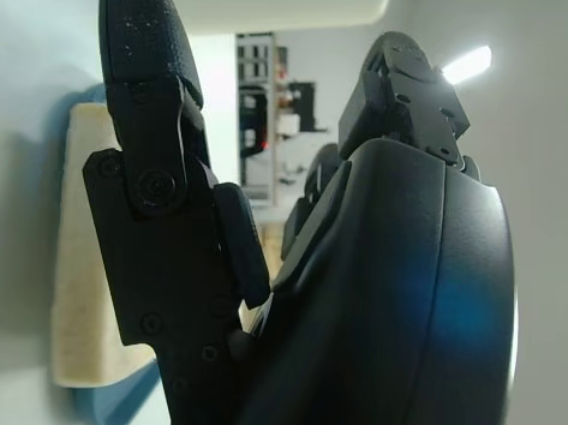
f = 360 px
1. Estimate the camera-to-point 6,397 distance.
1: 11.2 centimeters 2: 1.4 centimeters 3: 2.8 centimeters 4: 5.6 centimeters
1
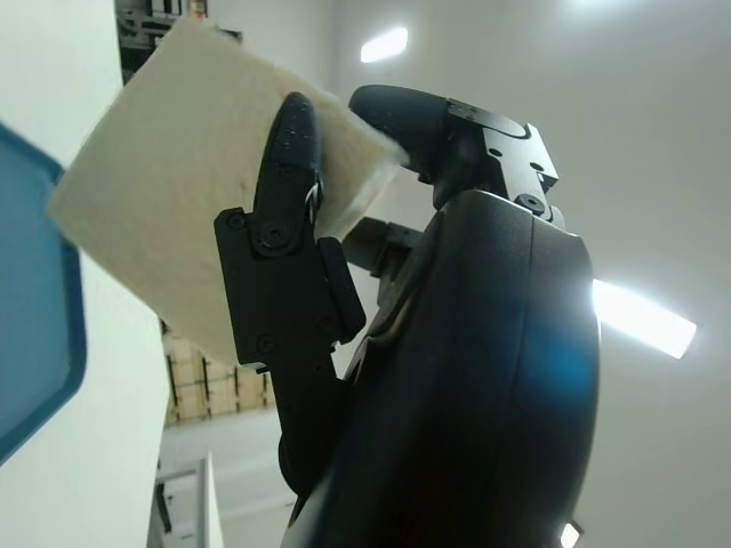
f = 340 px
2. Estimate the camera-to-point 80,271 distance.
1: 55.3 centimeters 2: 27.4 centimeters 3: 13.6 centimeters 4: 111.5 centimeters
2
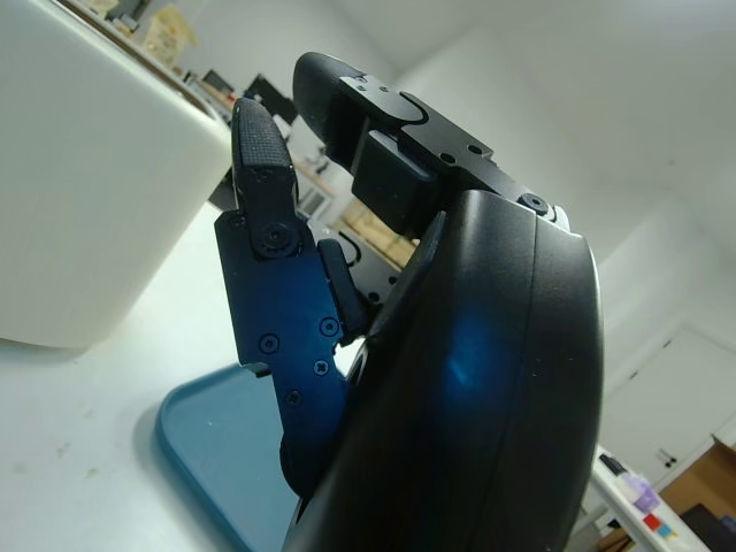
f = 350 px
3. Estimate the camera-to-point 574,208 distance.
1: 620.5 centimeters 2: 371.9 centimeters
2
